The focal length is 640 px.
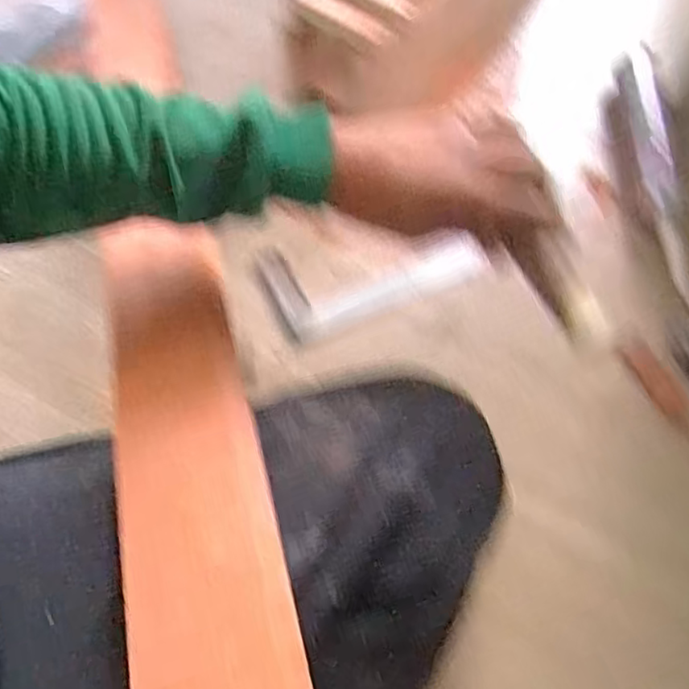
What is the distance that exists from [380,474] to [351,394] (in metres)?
0.064

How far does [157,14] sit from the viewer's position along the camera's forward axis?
84.6cm

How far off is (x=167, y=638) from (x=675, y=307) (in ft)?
1.577

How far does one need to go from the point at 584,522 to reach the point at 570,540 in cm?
1.9

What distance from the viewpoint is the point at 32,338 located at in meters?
0.604

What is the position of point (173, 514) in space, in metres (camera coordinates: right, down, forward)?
(-0.098, 0.098, 0.366)

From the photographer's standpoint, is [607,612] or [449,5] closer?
[607,612]

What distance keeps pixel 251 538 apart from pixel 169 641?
0.064 m

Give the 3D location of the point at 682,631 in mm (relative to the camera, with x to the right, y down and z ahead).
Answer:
(255, 217, 480)

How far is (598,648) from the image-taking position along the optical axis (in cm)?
48.0

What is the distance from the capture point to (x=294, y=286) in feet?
2.006

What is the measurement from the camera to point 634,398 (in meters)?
0.528

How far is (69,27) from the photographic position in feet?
3.010

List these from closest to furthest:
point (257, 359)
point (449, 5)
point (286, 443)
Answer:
point (286, 443) < point (257, 359) < point (449, 5)

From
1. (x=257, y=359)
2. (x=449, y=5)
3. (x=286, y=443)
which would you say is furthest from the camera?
(x=449, y=5)

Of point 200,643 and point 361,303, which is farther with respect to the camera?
point 361,303

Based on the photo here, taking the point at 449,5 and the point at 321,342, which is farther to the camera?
the point at 449,5

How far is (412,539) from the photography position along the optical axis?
37.2 cm

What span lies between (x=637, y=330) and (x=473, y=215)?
220 millimetres

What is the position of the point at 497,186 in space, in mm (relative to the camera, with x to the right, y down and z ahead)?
(98, -101, 408)

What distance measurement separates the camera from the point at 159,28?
86.6 cm

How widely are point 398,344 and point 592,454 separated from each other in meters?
0.190

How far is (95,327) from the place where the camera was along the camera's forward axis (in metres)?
0.601
